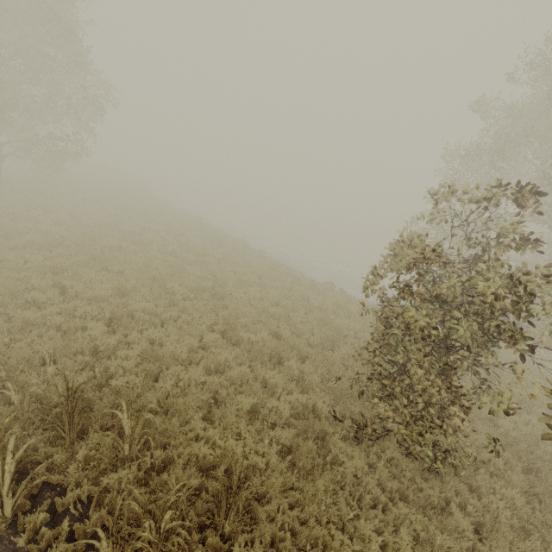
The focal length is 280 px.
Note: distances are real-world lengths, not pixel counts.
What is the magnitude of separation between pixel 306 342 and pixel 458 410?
5791mm

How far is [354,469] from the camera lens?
17.9 feet

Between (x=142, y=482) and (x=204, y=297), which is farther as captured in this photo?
(x=204, y=297)

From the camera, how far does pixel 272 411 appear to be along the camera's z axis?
6672mm

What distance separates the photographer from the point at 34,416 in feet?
15.9

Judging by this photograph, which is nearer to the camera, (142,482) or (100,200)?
(142,482)

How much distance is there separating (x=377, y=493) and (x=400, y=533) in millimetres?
632

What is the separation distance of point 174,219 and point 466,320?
63.7 ft

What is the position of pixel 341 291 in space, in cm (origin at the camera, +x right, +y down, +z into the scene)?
(367, 90, 1555)

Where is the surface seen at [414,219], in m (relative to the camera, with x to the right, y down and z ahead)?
(8.23, -3.36, 16.41)

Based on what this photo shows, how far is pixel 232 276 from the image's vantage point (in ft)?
43.7

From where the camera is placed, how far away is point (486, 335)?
15.9 ft

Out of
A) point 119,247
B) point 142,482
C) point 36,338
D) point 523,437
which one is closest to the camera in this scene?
point 142,482

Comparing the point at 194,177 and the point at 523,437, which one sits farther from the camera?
the point at 194,177

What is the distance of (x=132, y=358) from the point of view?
7039mm

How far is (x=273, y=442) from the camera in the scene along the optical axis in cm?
562

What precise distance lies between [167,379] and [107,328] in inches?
107

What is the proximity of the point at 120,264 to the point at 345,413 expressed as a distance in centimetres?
1085

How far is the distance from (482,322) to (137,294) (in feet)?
32.4

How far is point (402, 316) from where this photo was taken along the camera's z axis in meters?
4.39

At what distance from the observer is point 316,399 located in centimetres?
727

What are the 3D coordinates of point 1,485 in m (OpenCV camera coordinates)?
(-3.60, 2.74, 3.62)

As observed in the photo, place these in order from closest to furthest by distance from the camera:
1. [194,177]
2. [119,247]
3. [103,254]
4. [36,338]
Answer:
[36,338], [103,254], [119,247], [194,177]
